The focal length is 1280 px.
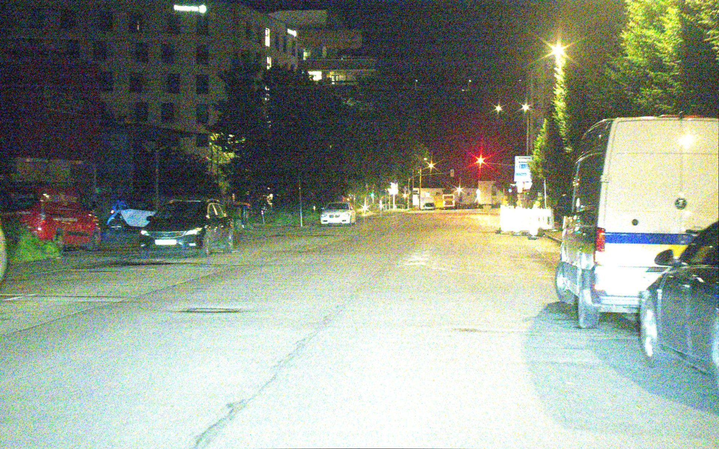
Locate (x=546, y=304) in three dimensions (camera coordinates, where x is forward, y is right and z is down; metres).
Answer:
(19.21, 2.83, 1.26)

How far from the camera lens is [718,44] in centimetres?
2697

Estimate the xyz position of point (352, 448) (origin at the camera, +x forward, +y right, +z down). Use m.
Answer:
(7.98, -0.03, 1.41)

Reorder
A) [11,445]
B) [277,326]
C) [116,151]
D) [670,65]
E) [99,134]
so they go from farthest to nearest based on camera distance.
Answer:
[116,151]
[99,134]
[670,65]
[277,326]
[11,445]

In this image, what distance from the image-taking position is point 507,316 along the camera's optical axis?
17.3 meters

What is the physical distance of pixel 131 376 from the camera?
36.3 feet

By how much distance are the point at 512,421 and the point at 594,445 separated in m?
0.95

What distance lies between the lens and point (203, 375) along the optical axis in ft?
36.7

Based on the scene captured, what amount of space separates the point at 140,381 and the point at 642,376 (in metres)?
4.45

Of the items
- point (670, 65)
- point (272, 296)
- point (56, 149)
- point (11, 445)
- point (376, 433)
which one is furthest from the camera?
point (56, 149)

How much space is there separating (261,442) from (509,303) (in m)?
11.6

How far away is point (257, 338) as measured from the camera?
1400 centimetres

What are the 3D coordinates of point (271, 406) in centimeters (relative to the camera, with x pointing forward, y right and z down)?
(950, -63, 138)

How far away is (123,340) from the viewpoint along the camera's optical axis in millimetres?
13702

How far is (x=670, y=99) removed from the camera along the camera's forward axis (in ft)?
103

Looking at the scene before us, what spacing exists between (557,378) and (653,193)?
3931mm

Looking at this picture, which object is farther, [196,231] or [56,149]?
[56,149]

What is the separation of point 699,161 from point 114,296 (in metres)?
9.30

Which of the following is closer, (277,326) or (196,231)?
(277,326)

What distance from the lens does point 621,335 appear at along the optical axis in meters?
15.1

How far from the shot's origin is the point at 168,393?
10.2m

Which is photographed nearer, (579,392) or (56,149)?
(579,392)

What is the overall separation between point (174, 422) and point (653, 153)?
764 centimetres
